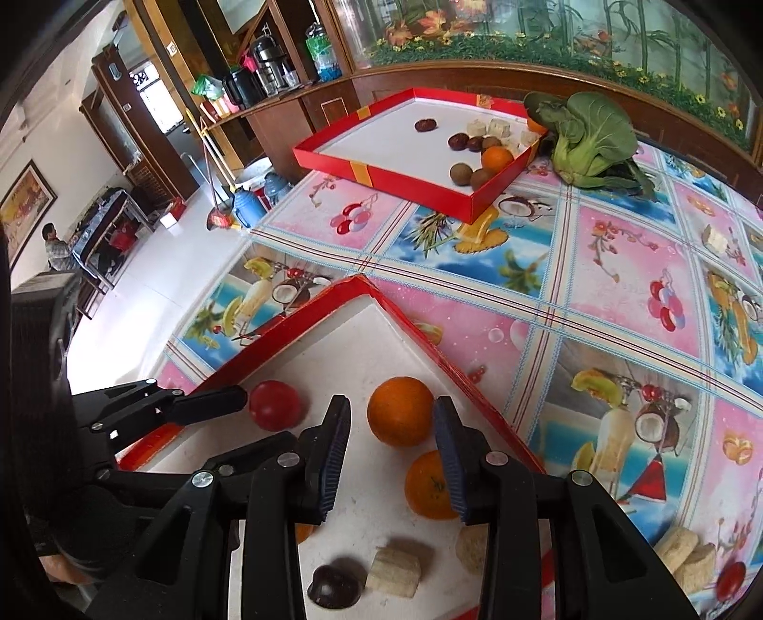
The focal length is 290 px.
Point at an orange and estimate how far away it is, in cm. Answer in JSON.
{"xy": [400, 418], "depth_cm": 12.9}
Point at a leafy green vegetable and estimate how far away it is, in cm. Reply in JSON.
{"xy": [589, 141], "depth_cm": 18.4}
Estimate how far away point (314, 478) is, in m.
0.072
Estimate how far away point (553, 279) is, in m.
0.185
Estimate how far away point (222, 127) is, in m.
1.286
